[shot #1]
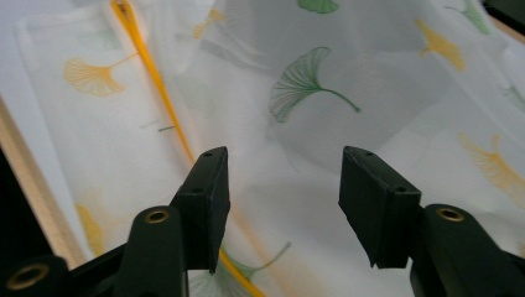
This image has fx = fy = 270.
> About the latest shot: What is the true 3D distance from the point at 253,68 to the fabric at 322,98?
6.6 centimeters
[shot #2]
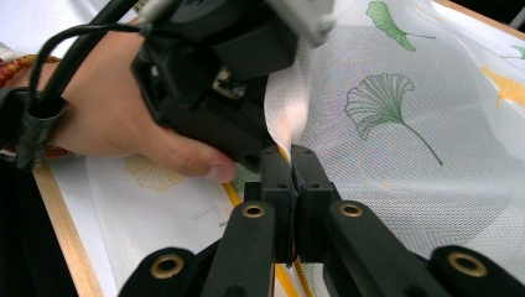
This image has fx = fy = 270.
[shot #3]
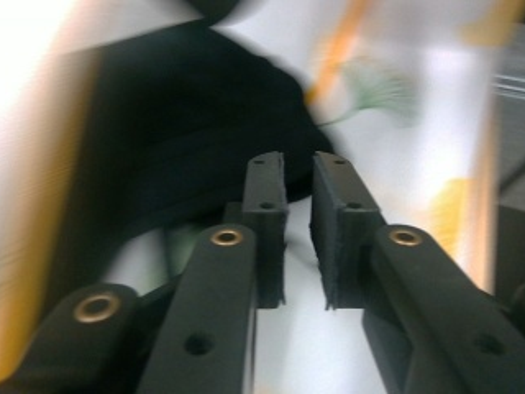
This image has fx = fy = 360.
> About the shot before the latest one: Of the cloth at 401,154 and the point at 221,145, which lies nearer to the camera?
The point at 221,145
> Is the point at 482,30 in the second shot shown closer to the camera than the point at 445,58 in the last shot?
No
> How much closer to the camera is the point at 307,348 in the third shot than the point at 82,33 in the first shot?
9.4 centimeters
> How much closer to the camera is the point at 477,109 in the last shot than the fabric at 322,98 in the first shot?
4.7 centimeters
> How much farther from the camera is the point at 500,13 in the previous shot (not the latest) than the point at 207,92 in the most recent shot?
119.3 centimeters
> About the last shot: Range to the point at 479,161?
16.6 centimeters
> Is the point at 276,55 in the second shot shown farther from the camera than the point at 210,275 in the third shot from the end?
No
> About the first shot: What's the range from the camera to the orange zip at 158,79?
21.3 centimeters
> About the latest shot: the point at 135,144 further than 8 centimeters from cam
Yes
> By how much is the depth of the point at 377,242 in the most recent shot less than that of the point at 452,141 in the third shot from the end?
16.2 centimeters
